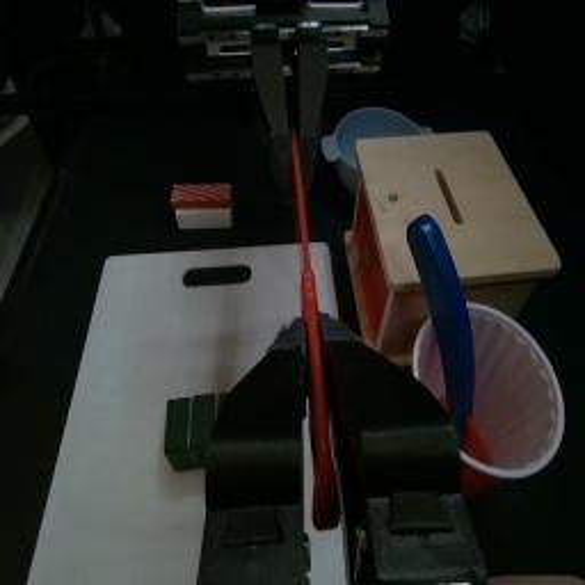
The Euclidean distance from the red-and-white toy @ (204, 209) to the white cutting board @ (163, 346) measures 142 mm.
Of the red-and-white toy and the white cutting board, the one sitting further away is the red-and-white toy.
A ruler laid along the red-and-white toy would read about 74 mm.
